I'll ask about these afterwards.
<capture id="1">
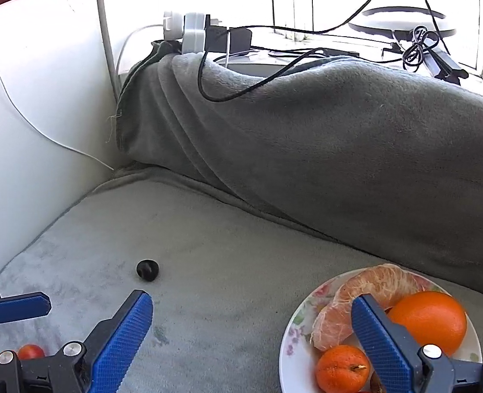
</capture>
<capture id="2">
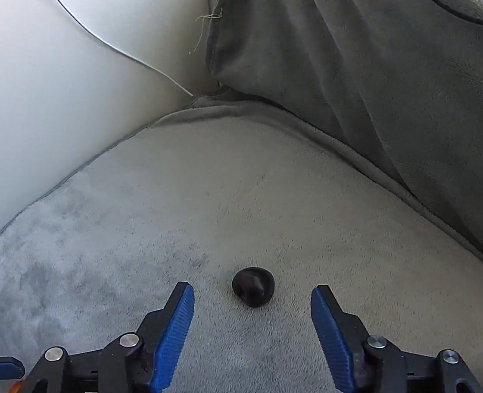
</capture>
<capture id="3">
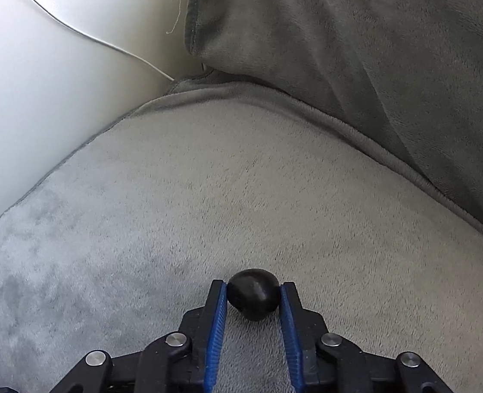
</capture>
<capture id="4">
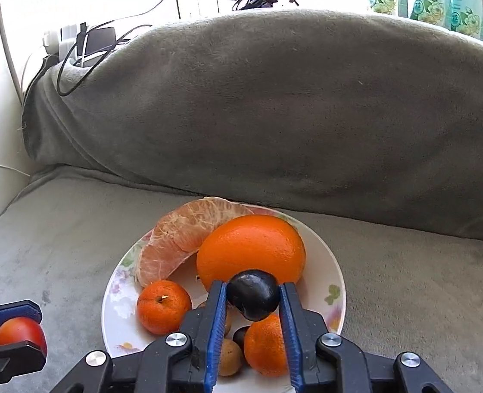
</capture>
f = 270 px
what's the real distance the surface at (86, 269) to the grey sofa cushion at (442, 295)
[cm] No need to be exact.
35
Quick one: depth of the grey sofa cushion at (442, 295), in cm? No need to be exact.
17
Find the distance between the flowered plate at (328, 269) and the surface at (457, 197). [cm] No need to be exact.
15
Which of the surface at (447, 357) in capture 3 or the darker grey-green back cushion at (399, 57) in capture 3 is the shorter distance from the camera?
surface at (447, 357) in capture 3
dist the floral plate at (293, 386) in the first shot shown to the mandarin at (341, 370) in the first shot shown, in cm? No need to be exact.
3
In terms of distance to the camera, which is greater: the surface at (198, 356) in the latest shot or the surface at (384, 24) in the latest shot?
surface at (384, 24) in the latest shot
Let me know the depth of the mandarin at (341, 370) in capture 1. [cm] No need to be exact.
14
